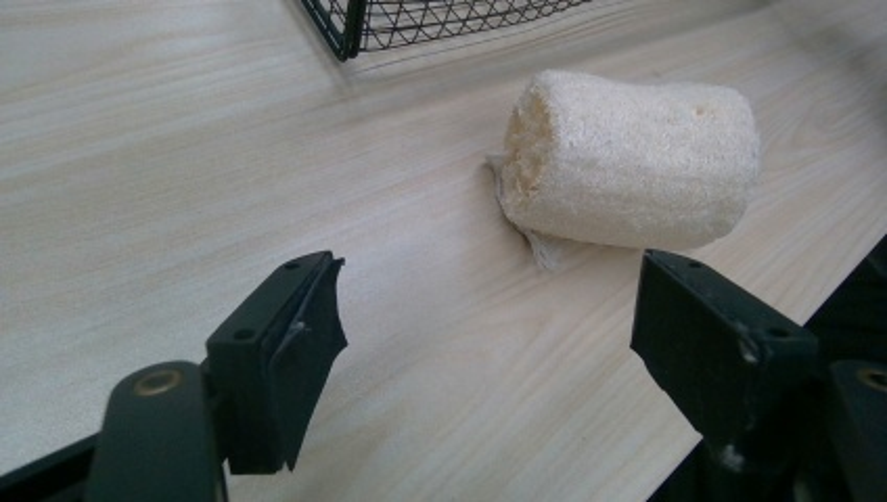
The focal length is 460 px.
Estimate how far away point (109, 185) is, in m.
0.149
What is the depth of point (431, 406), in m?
0.150
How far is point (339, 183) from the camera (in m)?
0.175
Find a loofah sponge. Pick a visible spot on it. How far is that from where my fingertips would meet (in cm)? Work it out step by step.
Where the fingertips would meet: pixel (482, 281), depth: about 11.4 cm
Loofah sponge: pixel (626, 164), depth: about 14.7 cm
Ahead = object depth - fingertip depth = 14.7 - 11.4 = 3.3 cm
Right of the fingertips: about 5.0 cm
Down from the fingertips: about -3.6 cm
Distance = sqrt(ahead^2 + right^2 + down^2) = sqrt(3.3^2 + 5.0^2 + (-3.6)^2) = 7.0 cm
